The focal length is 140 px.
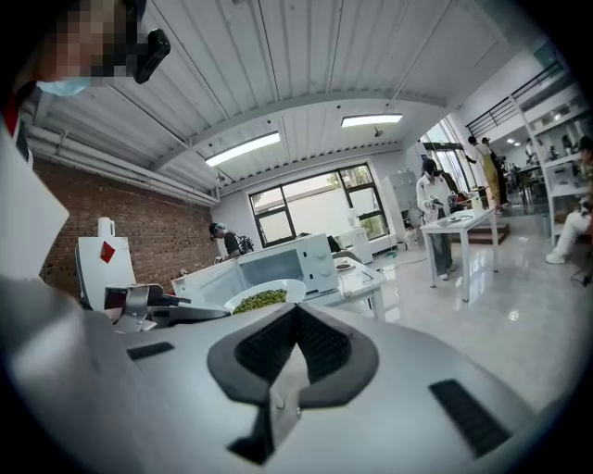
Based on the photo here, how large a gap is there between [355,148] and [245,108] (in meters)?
2.924

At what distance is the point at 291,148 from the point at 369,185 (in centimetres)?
226.6

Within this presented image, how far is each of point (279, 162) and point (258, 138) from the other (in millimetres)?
1518

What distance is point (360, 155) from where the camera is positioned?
3.298 m

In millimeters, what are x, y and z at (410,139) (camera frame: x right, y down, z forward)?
(3038, -2588, 2735)

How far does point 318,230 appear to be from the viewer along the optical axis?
3588 mm

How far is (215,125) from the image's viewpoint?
1473mm

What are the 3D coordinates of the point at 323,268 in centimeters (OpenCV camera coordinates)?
(10.5, 13.3, 54.9)

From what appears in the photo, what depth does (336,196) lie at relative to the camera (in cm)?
356.2

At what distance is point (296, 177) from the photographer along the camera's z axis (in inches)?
138.35

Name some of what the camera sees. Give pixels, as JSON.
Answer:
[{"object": "plate", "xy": [261, 299]}]

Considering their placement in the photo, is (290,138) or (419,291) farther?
(290,138)

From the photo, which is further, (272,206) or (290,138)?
(272,206)

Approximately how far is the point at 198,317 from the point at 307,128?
288.2cm

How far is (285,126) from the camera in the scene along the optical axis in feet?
6.560

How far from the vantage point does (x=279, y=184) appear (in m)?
3.641

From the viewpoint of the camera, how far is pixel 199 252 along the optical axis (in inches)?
104.72

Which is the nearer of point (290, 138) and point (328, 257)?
point (328, 257)
